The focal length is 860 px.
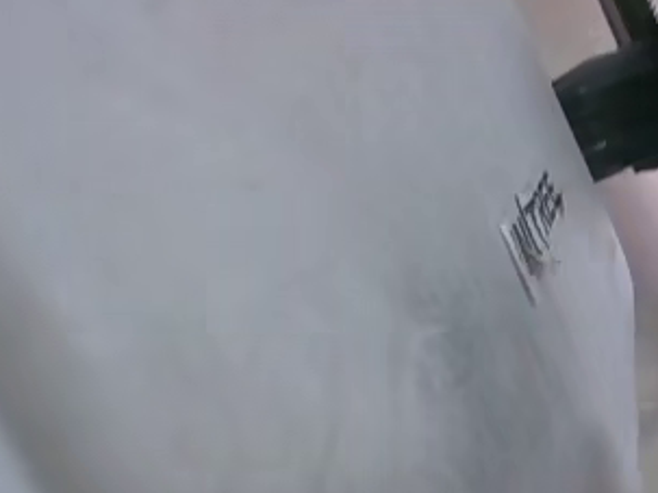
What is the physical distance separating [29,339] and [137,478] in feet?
0.038

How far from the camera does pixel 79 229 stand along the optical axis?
6.0cm

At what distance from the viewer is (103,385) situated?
0.057 m

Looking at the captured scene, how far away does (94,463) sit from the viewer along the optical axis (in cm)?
5.4

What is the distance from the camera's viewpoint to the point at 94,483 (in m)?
0.054

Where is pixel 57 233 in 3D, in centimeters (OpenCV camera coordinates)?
(-1.8, -0.1, 5.8)

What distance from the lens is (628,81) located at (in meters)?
0.250

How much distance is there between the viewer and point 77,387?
0.181ft

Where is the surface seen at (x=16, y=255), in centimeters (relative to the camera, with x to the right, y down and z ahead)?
(-2.0, 0.1, 5.5)

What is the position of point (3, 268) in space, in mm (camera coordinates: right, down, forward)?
(-20, 1, 54)

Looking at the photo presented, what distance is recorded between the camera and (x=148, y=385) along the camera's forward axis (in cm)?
6.0

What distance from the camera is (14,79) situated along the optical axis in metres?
0.061

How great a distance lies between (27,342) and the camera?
0.054 metres
